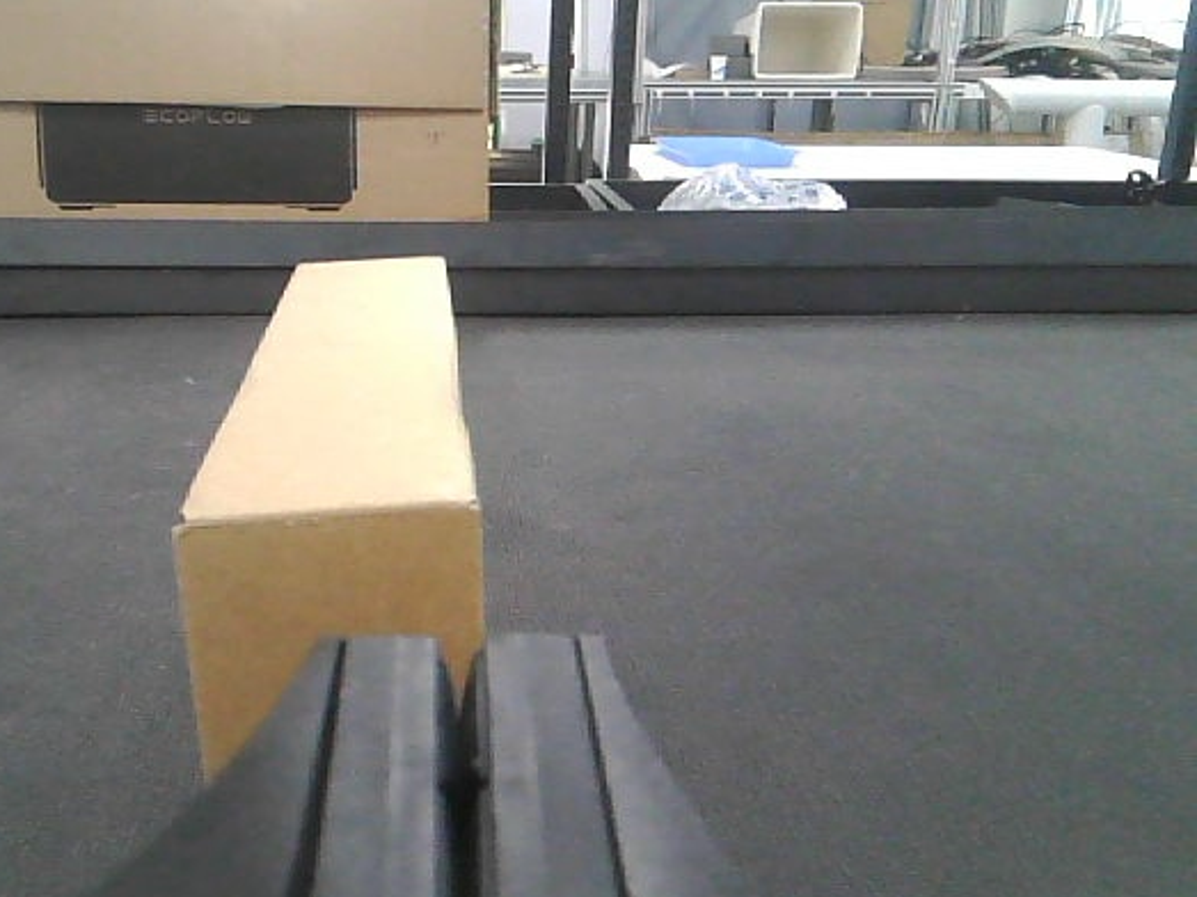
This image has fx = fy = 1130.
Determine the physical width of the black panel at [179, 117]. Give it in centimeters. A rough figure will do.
Approximately 8 cm
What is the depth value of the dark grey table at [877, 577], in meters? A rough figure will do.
Approximately 0.51 m
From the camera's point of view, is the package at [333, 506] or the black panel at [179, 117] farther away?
The black panel
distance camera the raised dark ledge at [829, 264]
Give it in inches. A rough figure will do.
Approximately 37 in
